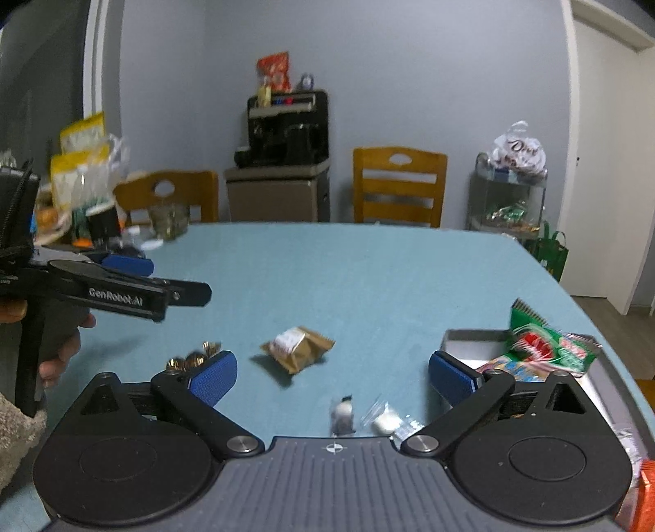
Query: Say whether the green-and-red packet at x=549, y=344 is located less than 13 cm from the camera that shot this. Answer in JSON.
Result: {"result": false}
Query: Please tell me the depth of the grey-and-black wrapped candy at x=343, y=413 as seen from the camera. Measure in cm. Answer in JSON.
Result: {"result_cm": 23.5}
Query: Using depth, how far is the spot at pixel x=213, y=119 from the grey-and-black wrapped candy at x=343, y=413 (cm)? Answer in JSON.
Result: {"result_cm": 170.1}
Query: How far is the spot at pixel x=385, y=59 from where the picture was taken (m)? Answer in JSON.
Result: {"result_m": 1.164}
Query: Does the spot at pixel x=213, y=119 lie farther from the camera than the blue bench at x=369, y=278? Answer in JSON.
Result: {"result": true}
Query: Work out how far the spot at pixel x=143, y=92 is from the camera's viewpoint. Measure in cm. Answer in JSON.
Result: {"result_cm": 93.6}
